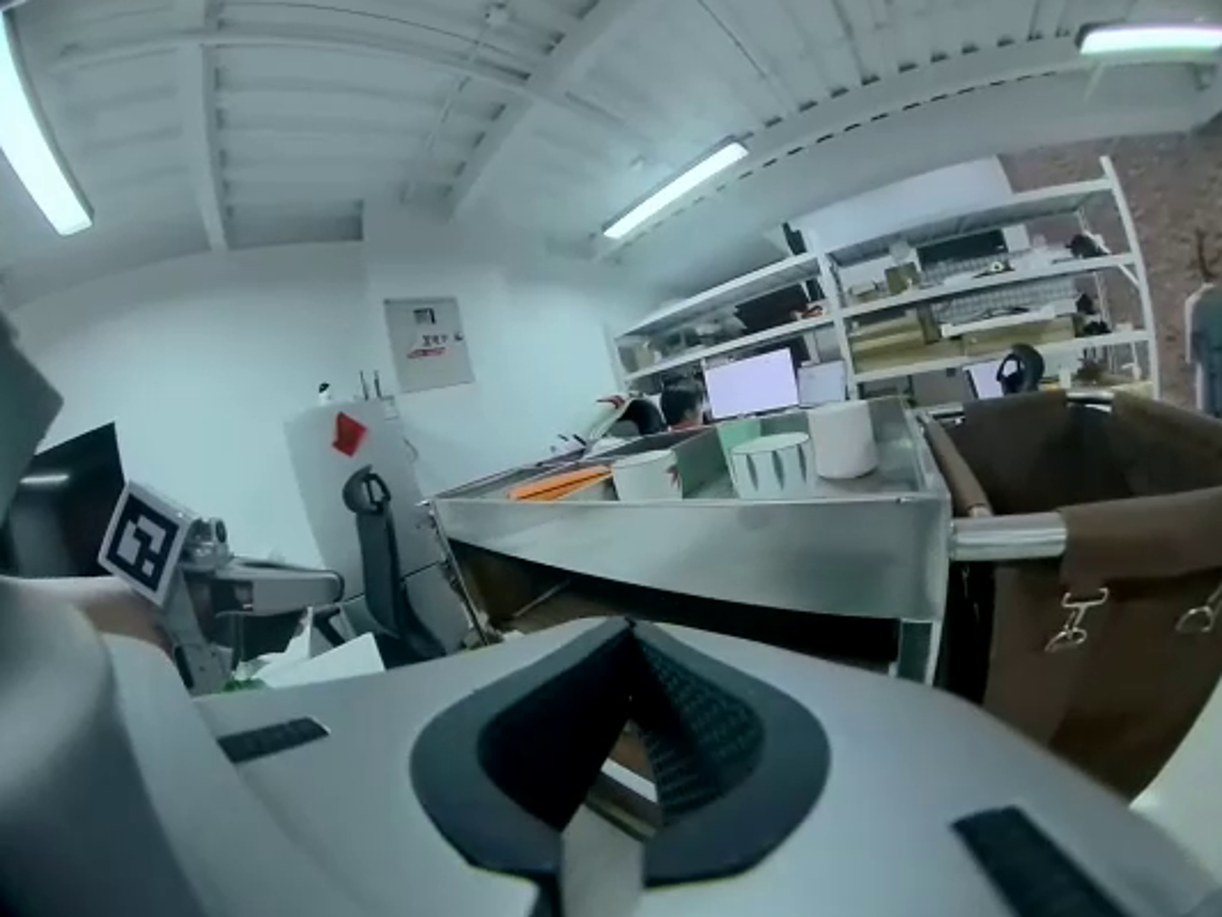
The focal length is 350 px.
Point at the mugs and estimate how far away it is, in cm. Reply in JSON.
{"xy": [651, 476], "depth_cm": 37.3}
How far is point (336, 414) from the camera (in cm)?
122.2
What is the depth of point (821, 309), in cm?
197.2
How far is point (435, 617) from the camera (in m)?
1.48
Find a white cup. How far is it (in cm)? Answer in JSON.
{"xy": [844, 437], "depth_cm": 39.9}
